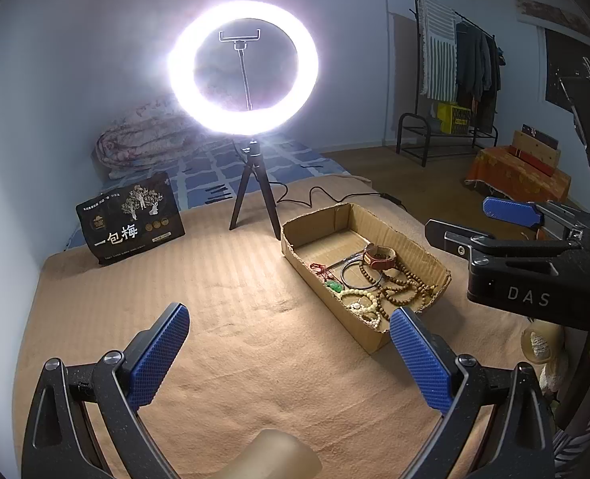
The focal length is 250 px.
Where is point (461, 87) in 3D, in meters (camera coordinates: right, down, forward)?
(1.519, -1.367, 1.525)

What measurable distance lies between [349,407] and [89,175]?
1.227m

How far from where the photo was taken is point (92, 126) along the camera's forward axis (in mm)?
826

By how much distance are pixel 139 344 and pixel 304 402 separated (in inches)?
9.48

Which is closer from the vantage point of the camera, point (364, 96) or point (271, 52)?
point (271, 52)

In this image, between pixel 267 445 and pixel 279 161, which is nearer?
pixel 267 445

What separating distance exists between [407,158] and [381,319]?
6.040ft

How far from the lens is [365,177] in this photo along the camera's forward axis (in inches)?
59.96

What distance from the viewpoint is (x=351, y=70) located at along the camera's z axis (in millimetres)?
1573

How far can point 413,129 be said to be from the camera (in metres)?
1.676

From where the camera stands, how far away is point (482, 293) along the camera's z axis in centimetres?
8.1

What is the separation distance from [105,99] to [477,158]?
2.410 metres

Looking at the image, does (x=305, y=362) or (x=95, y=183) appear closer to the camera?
(x=305, y=362)

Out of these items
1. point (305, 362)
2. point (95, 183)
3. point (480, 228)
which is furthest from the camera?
point (480, 228)

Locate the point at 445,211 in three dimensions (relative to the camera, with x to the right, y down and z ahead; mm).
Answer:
(815, -147, 1154)

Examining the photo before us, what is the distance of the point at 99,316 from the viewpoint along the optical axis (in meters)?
0.330

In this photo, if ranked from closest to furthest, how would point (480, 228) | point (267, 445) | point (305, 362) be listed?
point (267, 445) → point (305, 362) → point (480, 228)

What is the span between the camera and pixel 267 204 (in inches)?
19.33

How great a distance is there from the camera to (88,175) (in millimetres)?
780

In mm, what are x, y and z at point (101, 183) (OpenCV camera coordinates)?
(-940, -269, 903)

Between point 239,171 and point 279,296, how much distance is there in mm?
599

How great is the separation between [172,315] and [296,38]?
0.445 metres

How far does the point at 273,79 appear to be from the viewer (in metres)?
0.368
